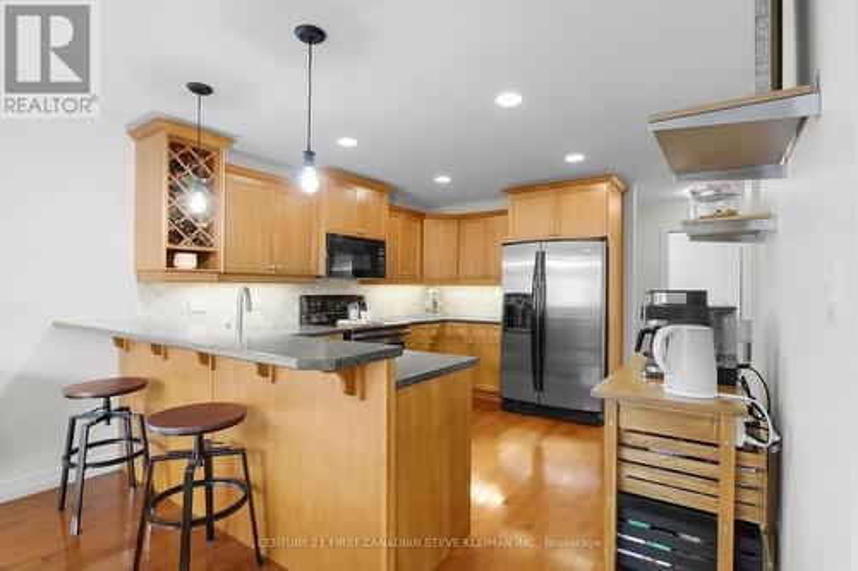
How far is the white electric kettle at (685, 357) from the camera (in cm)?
160.4
